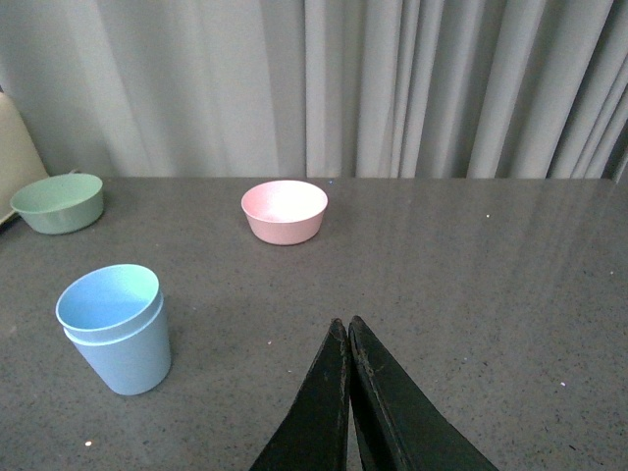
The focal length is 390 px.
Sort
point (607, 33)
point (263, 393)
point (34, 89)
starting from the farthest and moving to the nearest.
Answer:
point (34, 89) > point (607, 33) > point (263, 393)

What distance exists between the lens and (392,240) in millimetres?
548

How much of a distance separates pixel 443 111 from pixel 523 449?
0.526m

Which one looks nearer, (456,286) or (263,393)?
(263,393)

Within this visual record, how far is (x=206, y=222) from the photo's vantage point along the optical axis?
58.8cm

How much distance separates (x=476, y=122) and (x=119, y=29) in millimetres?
604

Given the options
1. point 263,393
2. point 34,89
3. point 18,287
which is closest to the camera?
point 263,393

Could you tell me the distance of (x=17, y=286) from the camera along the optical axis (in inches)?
18.30

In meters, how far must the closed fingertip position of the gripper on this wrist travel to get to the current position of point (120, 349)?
0.261

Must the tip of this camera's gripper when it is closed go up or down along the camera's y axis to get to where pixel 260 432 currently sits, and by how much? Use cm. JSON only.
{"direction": "down", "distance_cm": 13.3}

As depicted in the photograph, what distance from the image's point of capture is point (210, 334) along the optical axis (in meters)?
0.401

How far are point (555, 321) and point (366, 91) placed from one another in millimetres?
428

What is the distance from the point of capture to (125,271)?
1.134 feet

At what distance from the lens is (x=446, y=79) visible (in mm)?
629

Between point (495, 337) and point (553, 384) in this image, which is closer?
point (553, 384)

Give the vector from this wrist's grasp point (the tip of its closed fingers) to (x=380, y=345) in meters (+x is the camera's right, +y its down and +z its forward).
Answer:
(0.007, 0.001, -0.014)

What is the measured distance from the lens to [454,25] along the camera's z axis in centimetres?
58.0

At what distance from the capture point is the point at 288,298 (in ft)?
1.468

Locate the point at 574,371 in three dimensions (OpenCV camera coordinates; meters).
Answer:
(0.245, 0.124, 0.365)

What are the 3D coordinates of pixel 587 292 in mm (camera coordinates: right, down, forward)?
(323, 62, 458)

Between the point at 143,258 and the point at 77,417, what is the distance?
0.226m

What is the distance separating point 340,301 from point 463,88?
43.0cm

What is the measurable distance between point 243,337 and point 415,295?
199 millimetres

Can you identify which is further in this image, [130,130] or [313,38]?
[130,130]

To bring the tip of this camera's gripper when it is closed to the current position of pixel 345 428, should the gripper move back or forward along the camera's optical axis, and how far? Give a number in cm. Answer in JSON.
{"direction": "back", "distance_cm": 3.6}

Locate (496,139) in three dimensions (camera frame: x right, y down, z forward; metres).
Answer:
(0.317, -0.175, 0.677)

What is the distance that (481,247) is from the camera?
536mm
